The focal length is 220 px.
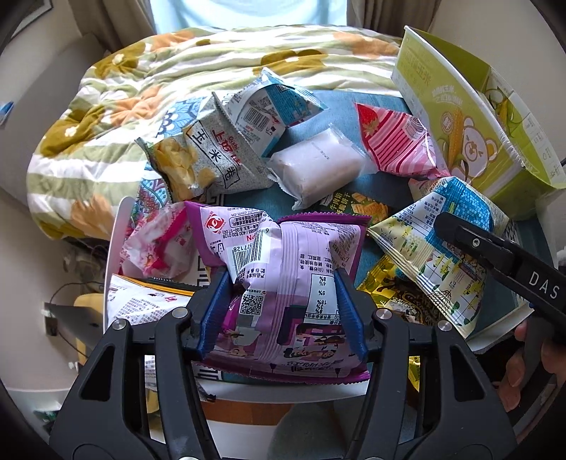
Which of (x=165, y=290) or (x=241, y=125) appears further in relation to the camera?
(x=241, y=125)

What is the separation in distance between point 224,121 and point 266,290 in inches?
6.94

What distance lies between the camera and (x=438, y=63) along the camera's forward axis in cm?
16.9

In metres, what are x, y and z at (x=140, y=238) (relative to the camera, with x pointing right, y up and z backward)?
(-0.131, -0.020, -0.169)

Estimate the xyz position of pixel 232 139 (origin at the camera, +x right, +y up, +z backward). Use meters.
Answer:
(-0.053, 0.081, -0.213)

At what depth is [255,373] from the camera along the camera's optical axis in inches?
3.90

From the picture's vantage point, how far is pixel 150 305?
0.128 meters

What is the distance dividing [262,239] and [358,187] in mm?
166

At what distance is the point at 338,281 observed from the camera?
0.099m

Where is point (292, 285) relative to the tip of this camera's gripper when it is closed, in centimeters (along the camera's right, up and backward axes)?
(0.4, 0.4, 3.6)

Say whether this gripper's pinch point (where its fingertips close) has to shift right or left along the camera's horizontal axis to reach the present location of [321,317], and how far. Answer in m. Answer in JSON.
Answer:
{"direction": "right", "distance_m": 0.018}

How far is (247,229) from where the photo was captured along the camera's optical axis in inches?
4.44

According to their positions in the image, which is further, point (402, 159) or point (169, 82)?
point (169, 82)

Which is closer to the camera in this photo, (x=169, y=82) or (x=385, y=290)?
(x=385, y=290)

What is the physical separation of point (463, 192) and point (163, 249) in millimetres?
253

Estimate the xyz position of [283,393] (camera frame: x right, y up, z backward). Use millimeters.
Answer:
(0, -152, -142)

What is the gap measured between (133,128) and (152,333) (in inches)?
30.37

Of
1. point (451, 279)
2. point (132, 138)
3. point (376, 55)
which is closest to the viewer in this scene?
point (451, 279)

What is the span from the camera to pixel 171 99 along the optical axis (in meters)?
0.615

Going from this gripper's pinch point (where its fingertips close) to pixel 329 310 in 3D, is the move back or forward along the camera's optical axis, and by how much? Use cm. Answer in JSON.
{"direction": "back", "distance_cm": 3.5}

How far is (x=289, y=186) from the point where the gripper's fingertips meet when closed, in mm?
101

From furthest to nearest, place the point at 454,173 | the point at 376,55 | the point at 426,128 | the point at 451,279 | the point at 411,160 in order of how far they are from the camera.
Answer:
1. the point at 376,55
2. the point at 426,128
3. the point at 454,173
4. the point at 411,160
5. the point at 451,279

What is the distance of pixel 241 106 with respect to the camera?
21.4cm

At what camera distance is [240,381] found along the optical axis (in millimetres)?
159

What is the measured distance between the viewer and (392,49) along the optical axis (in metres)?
0.674

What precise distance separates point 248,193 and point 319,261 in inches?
6.11

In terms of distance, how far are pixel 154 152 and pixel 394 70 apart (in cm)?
40.5
